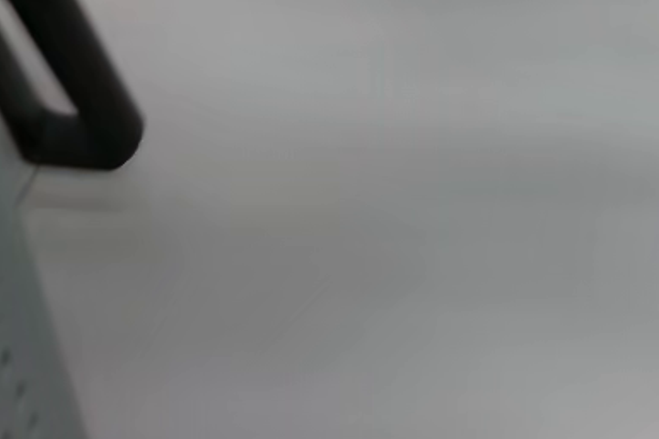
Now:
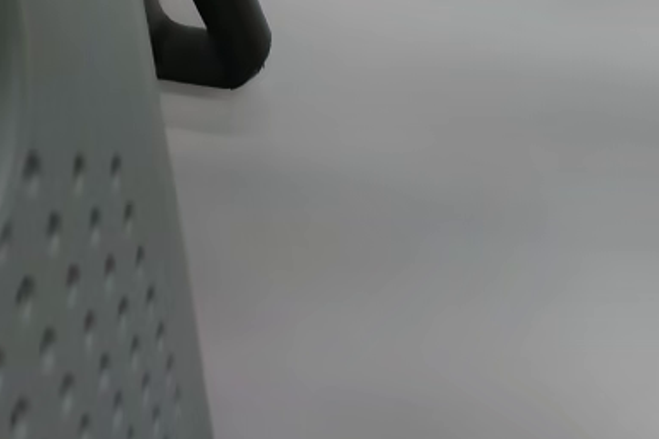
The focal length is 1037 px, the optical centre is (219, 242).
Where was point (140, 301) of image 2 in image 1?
[9, 398]
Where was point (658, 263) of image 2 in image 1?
[504, 309]
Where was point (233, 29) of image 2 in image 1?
[106, 116]
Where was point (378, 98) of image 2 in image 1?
[250, 168]
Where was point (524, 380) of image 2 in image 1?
[390, 427]
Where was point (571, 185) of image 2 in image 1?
[426, 240]
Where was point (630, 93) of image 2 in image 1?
[476, 151]
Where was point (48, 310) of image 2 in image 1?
out of view
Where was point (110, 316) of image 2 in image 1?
out of view
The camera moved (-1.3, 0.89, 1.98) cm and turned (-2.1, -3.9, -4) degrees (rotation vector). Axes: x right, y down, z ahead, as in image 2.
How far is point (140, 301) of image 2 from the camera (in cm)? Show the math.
In image 1: (9, 398)
Lens distortion: small
With the camera's turn undone = (9, 398) rotated by (2.1, 3.9, 4) degrees = (73, 345)
Shift in x = 73 - 140 = -67 px
Pixels from centre = 73 - 219 = -146 px
Depth = (focal length * move right - pixels from centre * move ahead) / shift = (1037 * (-1.3) - (-146) * 1.98) / (-67) = (-1348.1 - (-289.08)) / (-67) = -1059.02 / (-67) = 15.8 cm
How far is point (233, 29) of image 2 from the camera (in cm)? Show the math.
In image 1: (106, 116)
Lens distortion: small
With the camera's turn undone = (106, 116) rotated by (2.1, 3.9, 4) degrees = (187, 73)
Shift in x = 187 - 233 = -46 px
Pixels from centre = 187 - 219 = -32 px
Depth = (focal length * move right - pixels from centre * move ahead) / shift = (1037 * (-1.3) - (-32) * 1.98) / (-46) = (-1348.1 - (-63.36)) / (-46) = -1284.74 / (-46) = 27.9 cm
